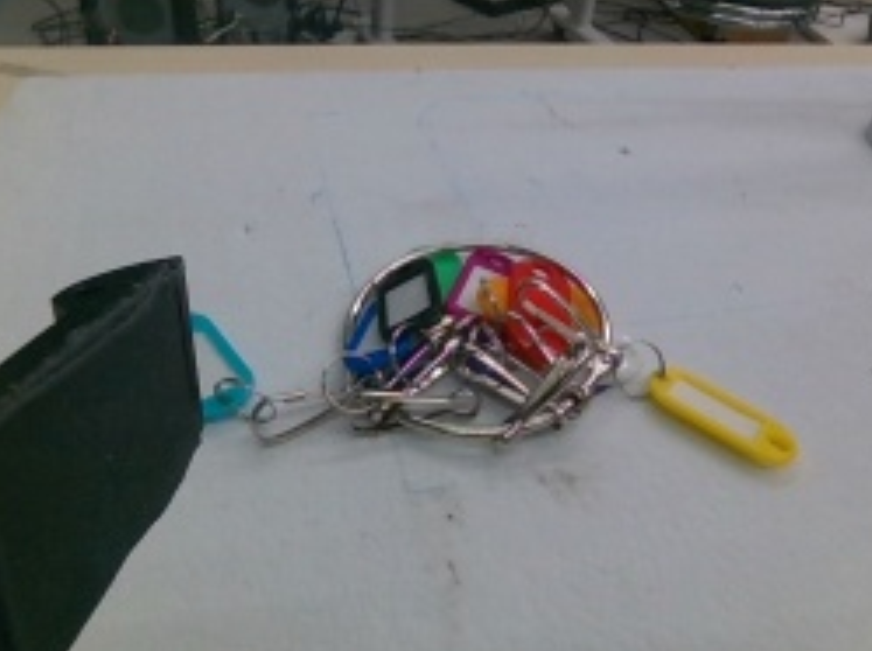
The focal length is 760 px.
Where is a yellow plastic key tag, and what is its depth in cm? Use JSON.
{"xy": [688, 397], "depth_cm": 24.0}
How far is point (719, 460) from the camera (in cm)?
22.3
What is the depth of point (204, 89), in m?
0.371
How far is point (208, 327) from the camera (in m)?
0.240
